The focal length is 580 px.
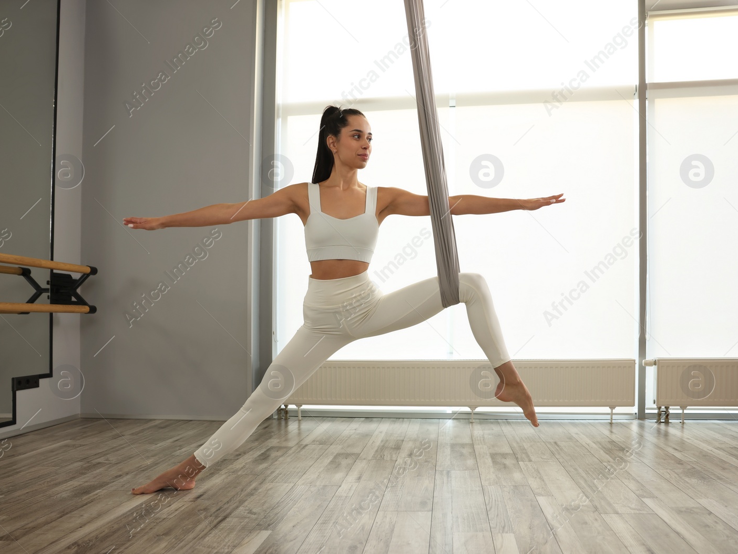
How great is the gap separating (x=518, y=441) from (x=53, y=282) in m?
3.27

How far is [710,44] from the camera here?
13.9ft

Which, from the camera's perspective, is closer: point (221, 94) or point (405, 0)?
point (405, 0)

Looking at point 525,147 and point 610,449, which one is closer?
point 610,449

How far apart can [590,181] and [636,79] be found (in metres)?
0.85

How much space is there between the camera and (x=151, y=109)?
449 cm

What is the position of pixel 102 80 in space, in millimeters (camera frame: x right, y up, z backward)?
(-2070, 1529, -4549)

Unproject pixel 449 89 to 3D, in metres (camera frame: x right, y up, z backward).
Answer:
(0.60, 1.41, -4.34)

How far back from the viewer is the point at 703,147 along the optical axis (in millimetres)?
4226

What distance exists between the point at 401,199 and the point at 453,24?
256cm

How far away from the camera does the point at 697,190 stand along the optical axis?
4.22 meters

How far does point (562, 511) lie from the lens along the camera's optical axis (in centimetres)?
210

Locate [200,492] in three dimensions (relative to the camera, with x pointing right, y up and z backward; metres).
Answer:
(-0.70, -0.90, -2.43)

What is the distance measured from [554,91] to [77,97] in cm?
362

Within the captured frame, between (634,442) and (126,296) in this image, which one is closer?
(634,442)

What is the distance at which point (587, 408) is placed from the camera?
4222 millimetres

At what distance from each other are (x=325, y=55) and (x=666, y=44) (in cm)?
258

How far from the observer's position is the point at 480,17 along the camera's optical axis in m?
4.33

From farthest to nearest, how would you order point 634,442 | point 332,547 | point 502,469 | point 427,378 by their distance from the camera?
1. point 427,378
2. point 634,442
3. point 502,469
4. point 332,547

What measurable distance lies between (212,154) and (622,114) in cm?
308

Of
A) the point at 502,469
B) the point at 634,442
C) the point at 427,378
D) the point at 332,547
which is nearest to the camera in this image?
the point at 332,547

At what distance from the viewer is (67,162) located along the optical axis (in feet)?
14.2

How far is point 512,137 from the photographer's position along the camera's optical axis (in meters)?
4.27
